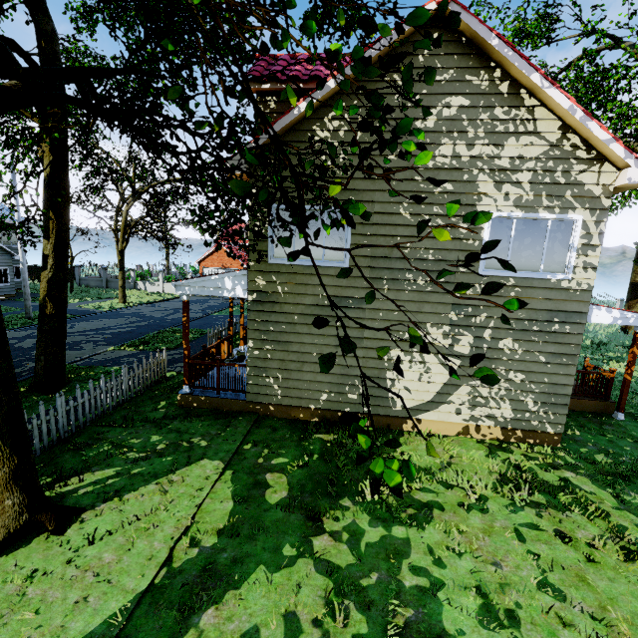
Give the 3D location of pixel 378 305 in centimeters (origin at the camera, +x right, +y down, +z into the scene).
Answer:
(145, -33, 780)

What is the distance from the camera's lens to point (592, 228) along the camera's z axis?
6.98 meters

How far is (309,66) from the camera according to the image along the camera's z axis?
26.0 ft

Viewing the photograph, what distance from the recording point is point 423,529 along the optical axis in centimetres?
519

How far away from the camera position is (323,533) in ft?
16.4

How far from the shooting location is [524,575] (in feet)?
14.8

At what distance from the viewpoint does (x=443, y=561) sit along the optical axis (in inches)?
183

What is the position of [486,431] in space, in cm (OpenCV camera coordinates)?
(424, 283, 805)

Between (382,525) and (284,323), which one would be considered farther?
(284,323)

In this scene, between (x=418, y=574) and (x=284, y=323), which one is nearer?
(x=418, y=574)

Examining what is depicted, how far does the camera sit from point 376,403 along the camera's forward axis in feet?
27.0

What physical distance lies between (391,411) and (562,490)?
367 cm

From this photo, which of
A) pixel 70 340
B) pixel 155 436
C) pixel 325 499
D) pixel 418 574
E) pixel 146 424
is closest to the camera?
pixel 418 574

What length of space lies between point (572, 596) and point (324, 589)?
331cm

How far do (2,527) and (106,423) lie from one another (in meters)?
3.69

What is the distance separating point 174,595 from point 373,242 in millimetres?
7072

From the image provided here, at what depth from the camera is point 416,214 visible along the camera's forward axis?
7355 millimetres

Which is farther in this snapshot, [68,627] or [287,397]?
[287,397]

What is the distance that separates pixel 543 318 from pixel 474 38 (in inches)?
243

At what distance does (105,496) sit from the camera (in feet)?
18.1

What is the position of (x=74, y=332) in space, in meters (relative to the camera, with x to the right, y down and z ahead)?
(-12.99, 0.71, 16.94)

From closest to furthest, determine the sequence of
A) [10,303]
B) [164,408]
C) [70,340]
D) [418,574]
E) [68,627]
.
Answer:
[68,627]
[418,574]
[164,408]
[70,340]
[10,303]

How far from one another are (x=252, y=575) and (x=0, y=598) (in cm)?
298
